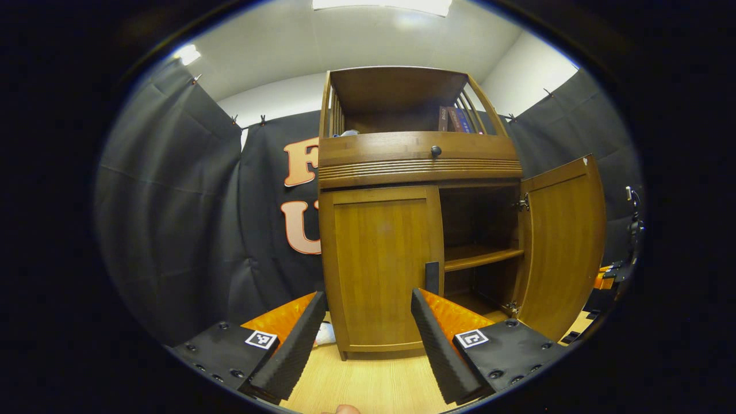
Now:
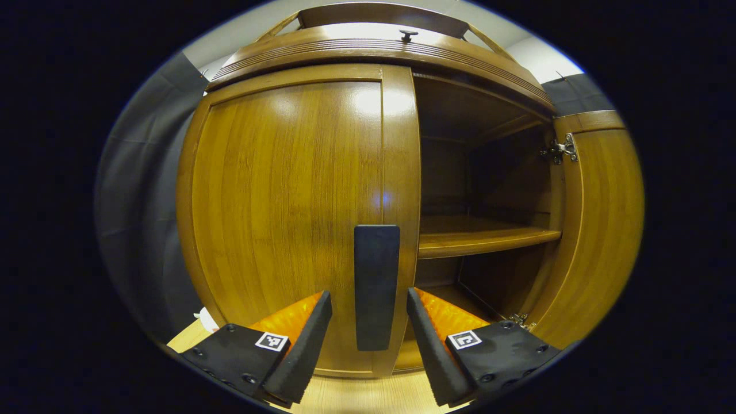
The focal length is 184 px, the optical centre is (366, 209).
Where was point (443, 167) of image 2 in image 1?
[452, 212]
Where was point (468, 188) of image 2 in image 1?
[472, 224]
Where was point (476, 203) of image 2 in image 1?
[479, 236]
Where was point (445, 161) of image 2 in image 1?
[454, 207]
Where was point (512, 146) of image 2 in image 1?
[498, 195]
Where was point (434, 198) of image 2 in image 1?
[448, 235]
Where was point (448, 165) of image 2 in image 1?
[456, 210]
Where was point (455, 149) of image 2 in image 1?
[460, 197]
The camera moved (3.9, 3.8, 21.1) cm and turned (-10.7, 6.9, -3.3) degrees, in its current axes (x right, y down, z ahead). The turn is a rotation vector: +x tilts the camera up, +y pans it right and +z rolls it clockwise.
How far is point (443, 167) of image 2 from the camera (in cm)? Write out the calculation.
Same point in image 1: (452, 212)
Lens distortion: too large to triangulate
Estimated depth ≈ 48.6 cm
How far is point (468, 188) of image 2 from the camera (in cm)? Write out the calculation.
Same point in image 1: (472, 224)
Lens distortion: too large to triangulate
Estimated depth ≈ 49.6 cm
